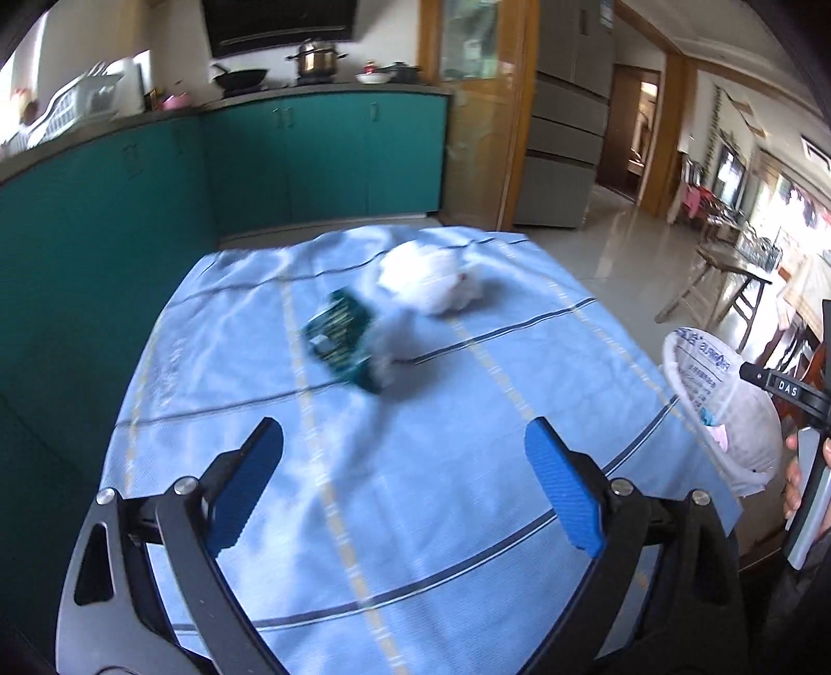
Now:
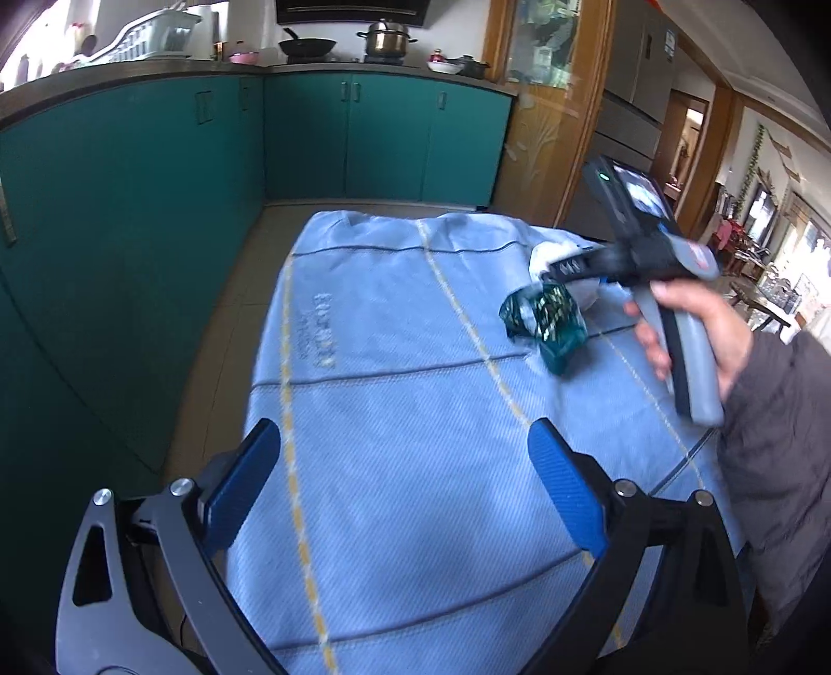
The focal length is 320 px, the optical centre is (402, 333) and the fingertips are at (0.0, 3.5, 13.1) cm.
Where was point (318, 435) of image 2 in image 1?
[148, 465]
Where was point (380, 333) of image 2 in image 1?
[213, 373]
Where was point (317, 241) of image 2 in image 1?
[188, 289]
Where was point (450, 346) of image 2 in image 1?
[270, 379]
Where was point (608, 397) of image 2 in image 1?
[452, 422]
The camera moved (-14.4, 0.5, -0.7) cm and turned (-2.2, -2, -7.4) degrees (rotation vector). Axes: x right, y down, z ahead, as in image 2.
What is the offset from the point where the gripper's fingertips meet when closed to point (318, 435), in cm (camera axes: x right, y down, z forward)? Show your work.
In image 1: (148, 465)
Lens distortion: too large to triangulate
Depth ≈ 18.6 cm
Right of the camera ≈ -5.2 cm
Down from the camera ≈ 6.3 cm
Offset = (right, down, depth) - fingertips = (-5.2, 6.3, 18.6) - (0.0, 3.5, 13.1) = (-5.2, 2.8, 5.5) cm
If I closed now, would that point be between the fingertips? no
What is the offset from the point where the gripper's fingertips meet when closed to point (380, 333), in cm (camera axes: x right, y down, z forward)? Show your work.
In image 1: (213, 373)
Lens distortion: too large to triangulate
Depth ≈ 26.0 cm
Right of the camera = (x - centre x) · depth / focal length = (380 - 402) · 26.0 / 320 = -1.8 cm
Down from the camera = (y - centre y) · depth / focal length = (333 - 333) · 26.0 / 320 = 0.0 cm
Offset = (right, down, depth) - fingertips = (-1.8, 0.0, 26.0) - (0.0, 3.5, 13.1) = (-1.8, -3.5, 12.9) cm
If I closed now, would that point be between the fingertips? no
